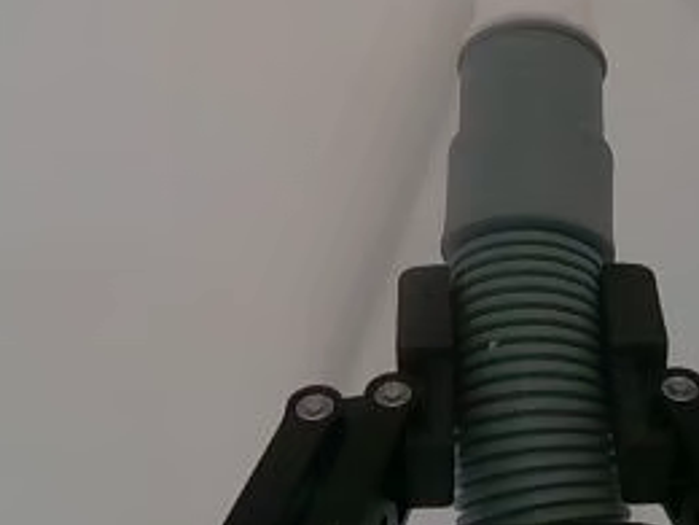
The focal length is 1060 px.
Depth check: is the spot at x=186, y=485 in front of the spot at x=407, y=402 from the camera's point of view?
no
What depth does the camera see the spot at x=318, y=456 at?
about 145 mm
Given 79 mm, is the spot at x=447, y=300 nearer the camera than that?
no
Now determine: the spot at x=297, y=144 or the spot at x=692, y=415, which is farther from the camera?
the spot at x=297, y=144
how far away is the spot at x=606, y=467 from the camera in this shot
about 143 mm
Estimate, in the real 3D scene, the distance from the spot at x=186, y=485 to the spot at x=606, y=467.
about 258 mm
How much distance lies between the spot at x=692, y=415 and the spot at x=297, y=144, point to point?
about 272 mm
